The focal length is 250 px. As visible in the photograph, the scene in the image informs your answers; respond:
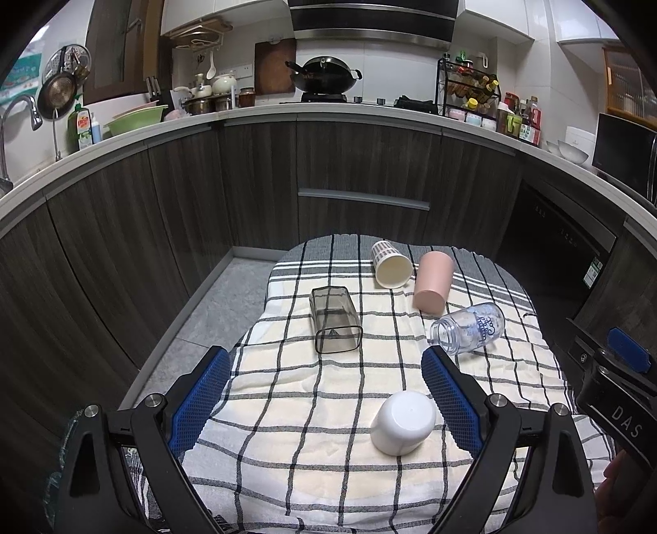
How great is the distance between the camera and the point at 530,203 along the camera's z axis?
0.74 m

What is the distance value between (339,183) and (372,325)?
79.3cm

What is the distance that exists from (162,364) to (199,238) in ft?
1.87

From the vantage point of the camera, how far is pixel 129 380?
624 millimetres

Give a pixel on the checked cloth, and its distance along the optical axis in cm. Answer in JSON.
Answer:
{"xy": [288, 464], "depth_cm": 22.6}

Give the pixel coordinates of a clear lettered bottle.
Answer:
(468, 329)

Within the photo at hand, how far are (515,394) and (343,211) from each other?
3.225 ft

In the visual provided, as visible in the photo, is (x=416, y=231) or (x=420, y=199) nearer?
(x=420, y=199)

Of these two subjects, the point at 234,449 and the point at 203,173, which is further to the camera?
the point at 203,173

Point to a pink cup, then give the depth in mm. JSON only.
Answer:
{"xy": [432, 282], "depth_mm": 408}

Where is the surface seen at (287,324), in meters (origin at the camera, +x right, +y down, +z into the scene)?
(-0.062, 0.074, 0.403)

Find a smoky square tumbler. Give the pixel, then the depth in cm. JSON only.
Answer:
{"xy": [335, 319], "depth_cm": 38.0}

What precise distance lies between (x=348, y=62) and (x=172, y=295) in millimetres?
1545

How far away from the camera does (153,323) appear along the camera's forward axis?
0.77 m

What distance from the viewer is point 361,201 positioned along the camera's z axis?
1.06 m

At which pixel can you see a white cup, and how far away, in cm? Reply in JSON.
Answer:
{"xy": [403, 422], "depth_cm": 21.6}

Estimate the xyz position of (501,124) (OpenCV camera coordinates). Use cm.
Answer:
(89.3, -78.5, 86.5)

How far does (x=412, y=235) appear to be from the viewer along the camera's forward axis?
111.4 centimetres

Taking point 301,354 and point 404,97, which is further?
point 404,97

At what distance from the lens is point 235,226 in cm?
125.3

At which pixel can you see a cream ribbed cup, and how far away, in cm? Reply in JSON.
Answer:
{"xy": [390, 264], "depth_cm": 45.6}

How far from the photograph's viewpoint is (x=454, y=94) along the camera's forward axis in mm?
1022

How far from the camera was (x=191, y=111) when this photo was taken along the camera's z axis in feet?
3.82
